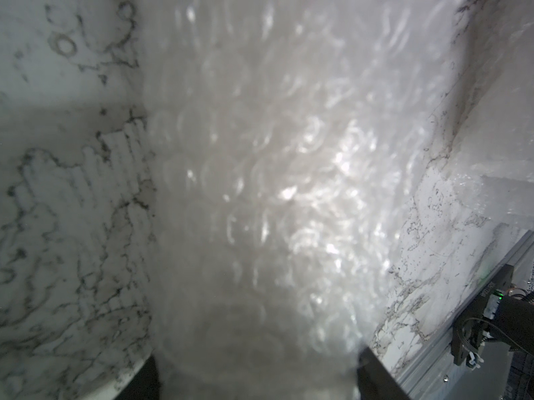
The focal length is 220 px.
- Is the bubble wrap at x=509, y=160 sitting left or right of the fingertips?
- Right!
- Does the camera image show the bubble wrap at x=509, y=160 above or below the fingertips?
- In the camera image, the bubble wrap at x=509, y=160 is above the fingertips.
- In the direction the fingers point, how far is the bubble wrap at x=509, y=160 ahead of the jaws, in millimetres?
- The bubble wrap at x=509, y=160 is 102 mm ahead.
